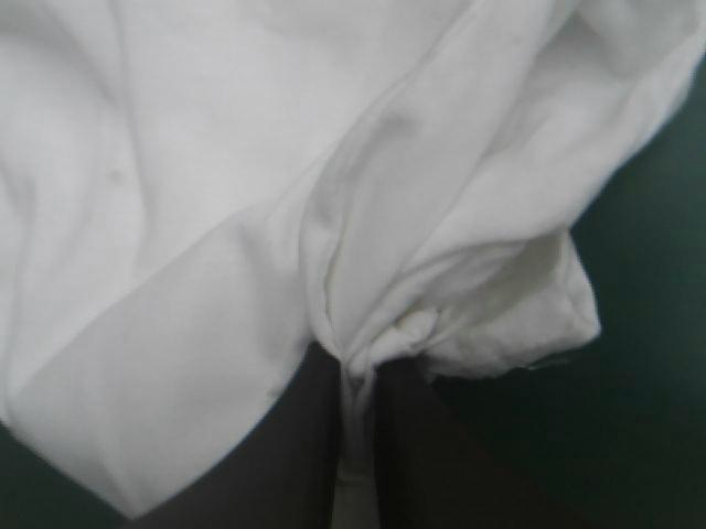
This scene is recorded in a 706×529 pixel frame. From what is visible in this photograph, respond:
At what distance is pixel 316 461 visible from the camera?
7.5 cm

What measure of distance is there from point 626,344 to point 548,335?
0.054 feet

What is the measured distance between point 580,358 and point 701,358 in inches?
0.92

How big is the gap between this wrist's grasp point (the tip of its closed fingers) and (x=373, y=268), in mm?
26

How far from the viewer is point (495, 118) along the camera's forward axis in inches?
4.86

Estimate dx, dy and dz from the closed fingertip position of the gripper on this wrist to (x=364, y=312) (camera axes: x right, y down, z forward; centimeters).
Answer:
(0.2, -1.5, 0.1)

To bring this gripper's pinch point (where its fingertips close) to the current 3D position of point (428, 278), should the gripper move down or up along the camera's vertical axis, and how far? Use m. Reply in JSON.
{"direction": "up", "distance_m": 0.023}

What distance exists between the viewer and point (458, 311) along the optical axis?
0.127 metres

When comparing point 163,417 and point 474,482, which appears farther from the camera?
point 163,417

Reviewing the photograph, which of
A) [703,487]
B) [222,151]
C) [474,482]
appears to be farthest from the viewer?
[222,151]

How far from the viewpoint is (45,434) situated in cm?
16.0

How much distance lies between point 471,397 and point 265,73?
0.101 meters

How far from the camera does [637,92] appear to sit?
117 millimetres

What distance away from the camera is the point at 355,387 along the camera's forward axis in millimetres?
112

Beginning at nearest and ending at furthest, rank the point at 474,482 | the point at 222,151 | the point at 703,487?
the point at 474,482 < the point at 703,487 < the point at 222,151

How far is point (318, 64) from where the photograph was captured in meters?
0.146

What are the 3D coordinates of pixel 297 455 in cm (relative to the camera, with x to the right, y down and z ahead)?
(-0.8, 3.0, 7.6)

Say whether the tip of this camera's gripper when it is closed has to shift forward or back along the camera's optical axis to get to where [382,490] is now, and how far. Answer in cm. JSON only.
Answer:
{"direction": "back", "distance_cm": 2.3}

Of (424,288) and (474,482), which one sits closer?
(474,482)

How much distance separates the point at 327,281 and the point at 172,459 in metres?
0.063

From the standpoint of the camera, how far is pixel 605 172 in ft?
0.382

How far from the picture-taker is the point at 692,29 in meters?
0.111

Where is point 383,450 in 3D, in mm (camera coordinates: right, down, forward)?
(6, 37, 96)

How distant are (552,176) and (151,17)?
0.122 meters

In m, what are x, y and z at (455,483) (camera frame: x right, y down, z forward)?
(0.013, 0.031, 0.069)

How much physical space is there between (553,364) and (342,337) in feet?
0.163

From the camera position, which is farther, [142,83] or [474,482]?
[142,83]
